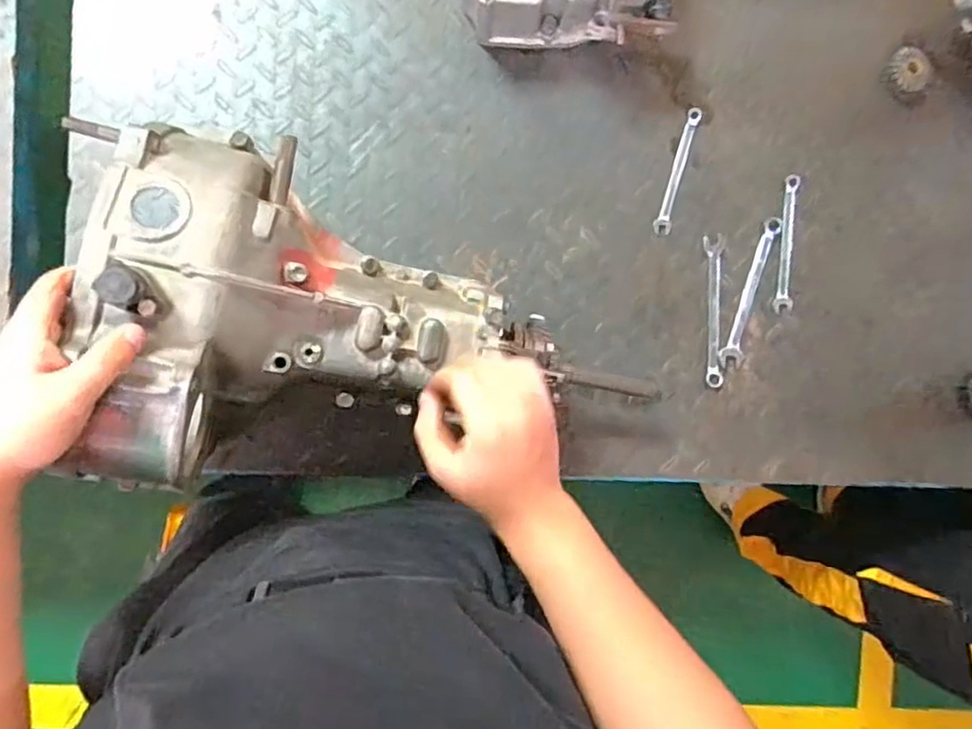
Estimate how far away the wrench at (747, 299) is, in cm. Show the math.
Edge pixels: (778, 218), (725, 369)
Actual span parallel to the image plane ≈ 18.4 cm
Apparent span = √((778 − 725)² + (369 − 218)²) = 160 px
Focal length ≈ 660 px
Distance = focal length × actual span ÷ apparent span = 660 × 18.4 ÷ 160 = 75.9 cm
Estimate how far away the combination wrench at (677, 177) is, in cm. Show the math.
Edge pixels: (695, 106), (659, 235)
Actual span parallel to the image plane ≈ 15.2 cm
Apparent span = √((695 − 659)² + (235 − 106)²) = 134 px
Distance = focal length × actual span ÷ apparent span = 660 × 15.2 ÷ 134 = 74.9 cm
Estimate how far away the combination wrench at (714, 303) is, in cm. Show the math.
Edge pixels: (713, 238), (715, 389)
Actual span parallel to the image plane ≈ 17.4 cm
Apparent span = √((715 − 713)² + (389 − 238)²) = 151 px
Distance = focal length × actual span ÷ apparent span = 660 × 17.4 ÷ 151 = 76.1 cm
